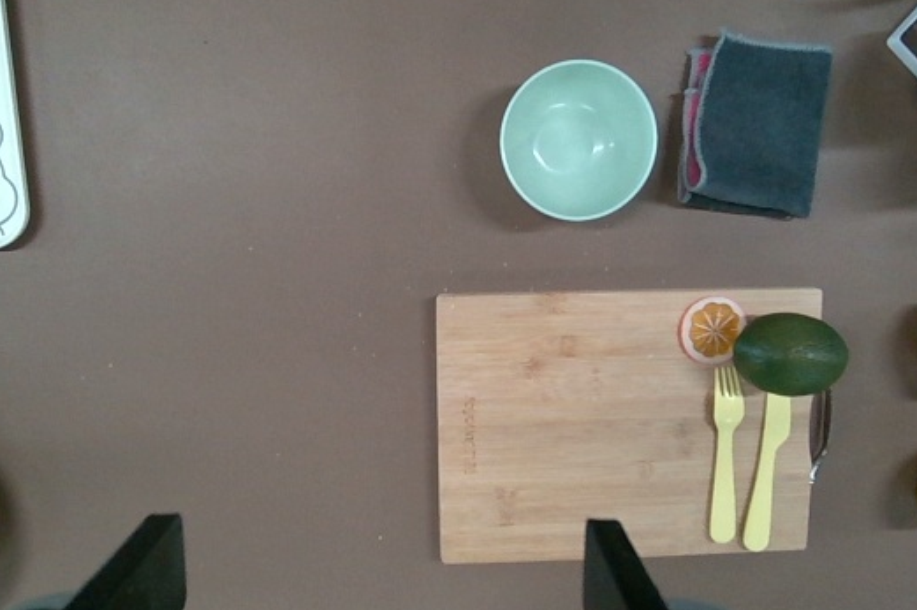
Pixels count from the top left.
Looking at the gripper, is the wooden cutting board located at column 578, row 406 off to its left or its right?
Right.

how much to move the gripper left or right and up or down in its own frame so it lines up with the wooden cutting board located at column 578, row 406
0.136 metres right, 0.090 metres down.

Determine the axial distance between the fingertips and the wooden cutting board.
0.407 metres.

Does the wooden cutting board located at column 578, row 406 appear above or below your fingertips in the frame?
Above.

